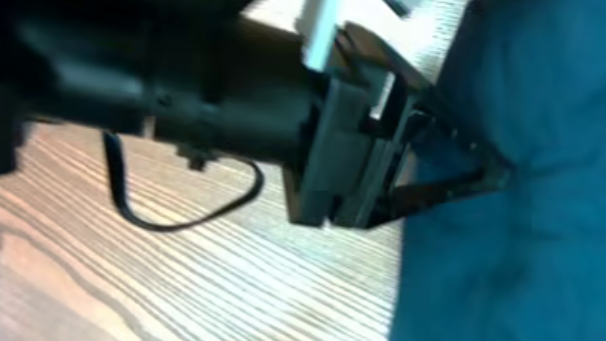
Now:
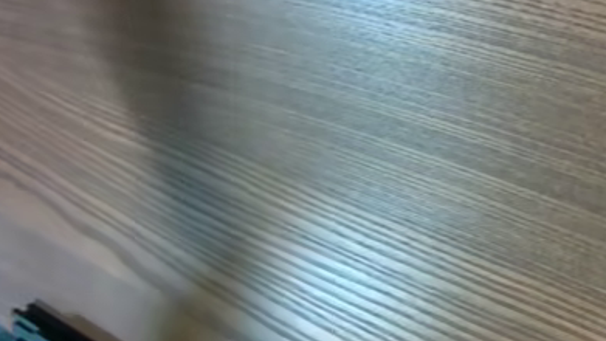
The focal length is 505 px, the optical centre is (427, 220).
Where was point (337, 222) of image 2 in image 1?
[342, 302]
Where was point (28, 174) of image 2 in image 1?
[45, 234]
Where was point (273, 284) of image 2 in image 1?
out of view
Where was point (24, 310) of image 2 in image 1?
out of view
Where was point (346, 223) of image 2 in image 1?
[353, 305]
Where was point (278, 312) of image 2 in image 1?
out of view
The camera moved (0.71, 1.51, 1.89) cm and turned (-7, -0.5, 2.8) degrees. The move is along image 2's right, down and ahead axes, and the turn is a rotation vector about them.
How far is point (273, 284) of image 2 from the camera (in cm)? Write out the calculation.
Same point in image 1: out of view, so can't triangulate
Depth: about 35.7 cm
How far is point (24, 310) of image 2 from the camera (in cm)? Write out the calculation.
Same point in image 1: out of view, so can't triangulate
Depth: about 51.4 cm
